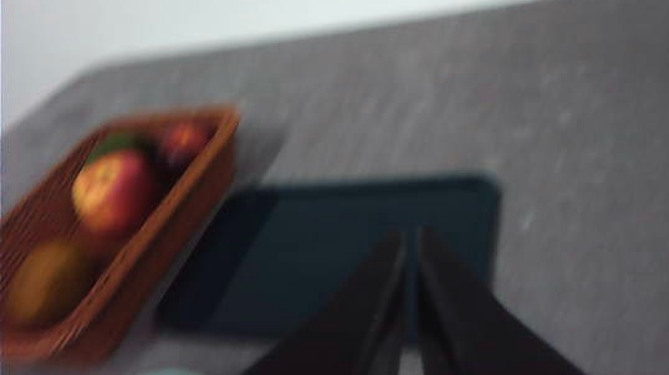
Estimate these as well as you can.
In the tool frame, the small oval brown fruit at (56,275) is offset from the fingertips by 0.28 metres left, 0.22 metres down and 0.27 metres forward.
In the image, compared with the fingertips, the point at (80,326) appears lower.
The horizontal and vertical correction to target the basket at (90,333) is 0.23 metres left and 0.22 metres down.
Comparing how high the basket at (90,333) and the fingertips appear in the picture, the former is lower.
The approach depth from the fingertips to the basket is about 0.21 metres.
